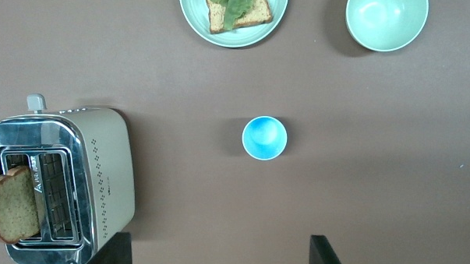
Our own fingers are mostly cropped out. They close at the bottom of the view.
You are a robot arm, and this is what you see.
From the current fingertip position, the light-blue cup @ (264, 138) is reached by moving 5.8 cm right, 2.2 cm up and 44.2 cm forward.
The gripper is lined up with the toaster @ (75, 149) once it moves 23.1 cm left and 1.9 cm up.
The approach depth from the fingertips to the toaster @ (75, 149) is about 27.8 cm.
